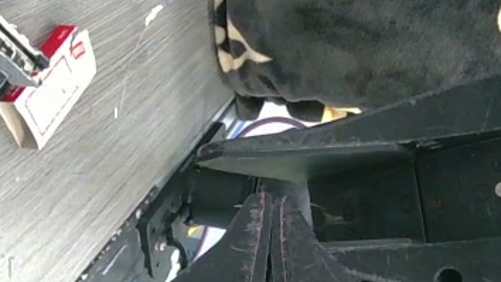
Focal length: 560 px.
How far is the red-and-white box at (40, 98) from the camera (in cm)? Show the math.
Real span ~ 7.3 cm
Opposite edges: (13, 135), (88, 36)
Span in the image = sqrt((88 - 13)**2 + (135 - 36)**2) = 124 px
Distance = focal length * real span / span in the image = 560 * 7.3 / 124 = 33.0 cm
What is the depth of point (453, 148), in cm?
21.0
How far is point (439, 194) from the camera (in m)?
0.210
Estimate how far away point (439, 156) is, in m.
0.212
